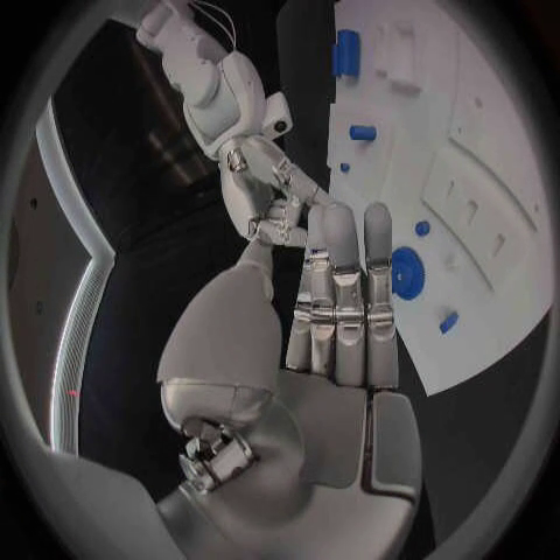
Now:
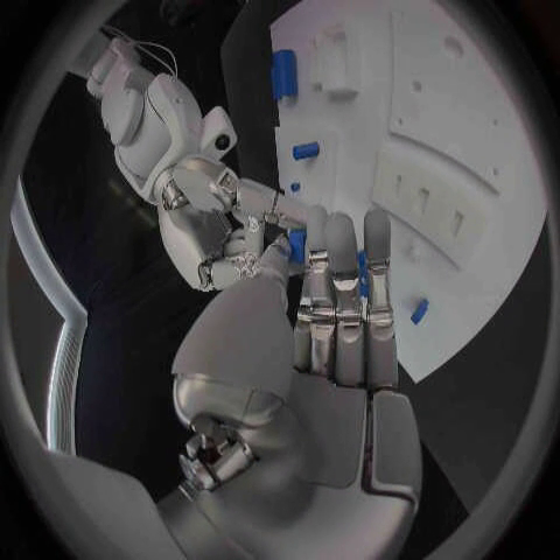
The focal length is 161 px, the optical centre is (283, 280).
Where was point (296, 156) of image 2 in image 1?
[353, 136]
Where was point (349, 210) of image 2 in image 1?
[397, 203]
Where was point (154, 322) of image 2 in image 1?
[180, 272]
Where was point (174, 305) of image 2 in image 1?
[202, 259]
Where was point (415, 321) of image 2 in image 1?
[443, 331]
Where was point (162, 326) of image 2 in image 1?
[188, 277]
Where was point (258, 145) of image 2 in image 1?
[309, 118]
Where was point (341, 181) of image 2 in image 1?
[393, 172]
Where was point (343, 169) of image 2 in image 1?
[397, 161]
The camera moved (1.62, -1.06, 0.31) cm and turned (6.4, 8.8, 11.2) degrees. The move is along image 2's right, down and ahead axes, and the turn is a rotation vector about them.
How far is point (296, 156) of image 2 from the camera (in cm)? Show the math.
Same point in image 1: (353, 136)
Lens distortion: too large to triangulate
Depth ≈ 17.8 cm
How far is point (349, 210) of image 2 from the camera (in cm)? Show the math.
Same point in image 1: (397, 203)
Lens distortion: too large to triangulate
Depth ≈ 20.3 cm
